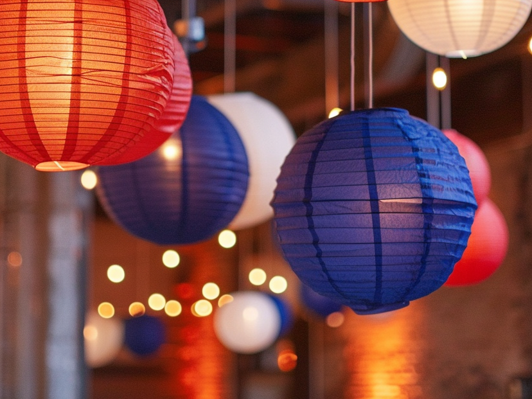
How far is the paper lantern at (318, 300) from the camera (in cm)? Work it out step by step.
Endpoints: (299, 288), (340, 310)
Actual size ≈ 36.1 cm
Size in pixels = √((340 − 299)² + (310 − 288)²) = 47 px
Focal length ≈ 1090 px
Depth = focal length × actual size ÷ size in pixels = 1090 × 36.1 ÷ 47 = 837.2 cm
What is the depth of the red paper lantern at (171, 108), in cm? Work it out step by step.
Endpoints: (175, 35), (105, 165)
Actual size ≈ 41.7 cm
Size in pixels = √((175 − 105)² + (165 − 35)²) = 148 px
Depth = focal length × actual size ÷ size in pixels = 1090 × 41.7 ÷ 148 = 307.1 cm
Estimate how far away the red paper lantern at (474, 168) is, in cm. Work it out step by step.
Endpoints: (444, 129), (480, 204)
Actual size ≈ 30.9 cm
Size in pixels = √((480 − 444)² + (204 − 129)²) = 83 px
Depth = focal length × actual size ÷ size in pixels = 1090 × 30.9 ÷ 83 = 405.8 cm
